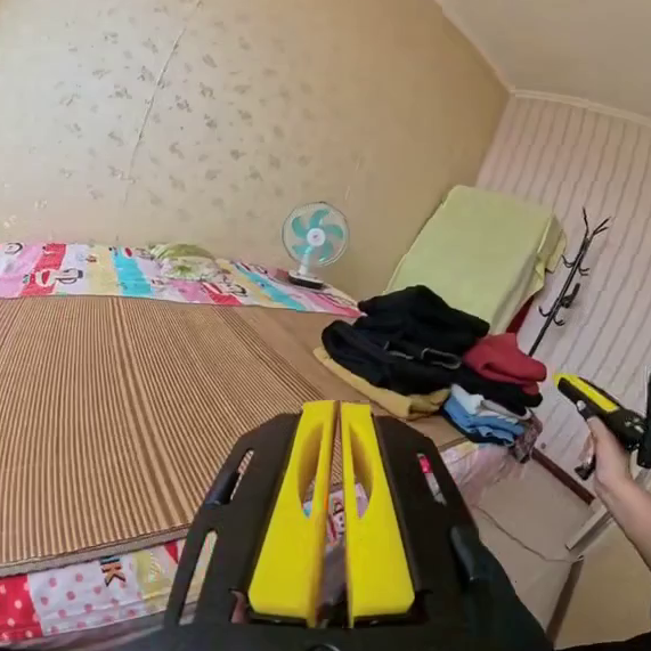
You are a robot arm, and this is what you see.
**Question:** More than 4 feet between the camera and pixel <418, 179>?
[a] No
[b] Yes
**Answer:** b

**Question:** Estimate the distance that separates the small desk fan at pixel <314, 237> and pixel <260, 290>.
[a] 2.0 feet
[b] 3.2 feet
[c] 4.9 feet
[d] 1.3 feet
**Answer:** a

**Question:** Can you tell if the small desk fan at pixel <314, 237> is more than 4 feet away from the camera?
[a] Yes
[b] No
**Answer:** a

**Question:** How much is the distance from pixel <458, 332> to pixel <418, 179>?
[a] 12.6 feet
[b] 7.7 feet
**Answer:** b

